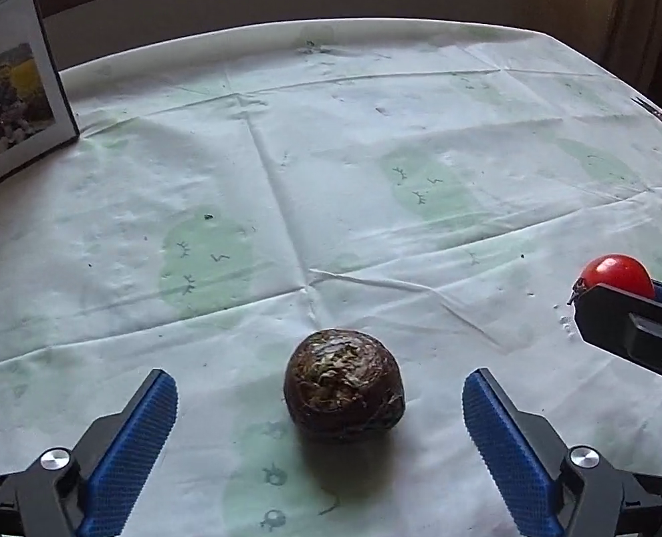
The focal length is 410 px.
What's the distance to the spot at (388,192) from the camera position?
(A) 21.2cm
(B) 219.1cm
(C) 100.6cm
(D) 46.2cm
A
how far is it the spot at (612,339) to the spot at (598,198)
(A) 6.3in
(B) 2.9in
A
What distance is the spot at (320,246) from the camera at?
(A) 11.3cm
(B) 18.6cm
B
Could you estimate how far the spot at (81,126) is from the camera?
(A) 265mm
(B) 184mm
A
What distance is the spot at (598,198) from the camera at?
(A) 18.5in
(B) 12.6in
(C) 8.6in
C
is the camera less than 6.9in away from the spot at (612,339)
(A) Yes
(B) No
A
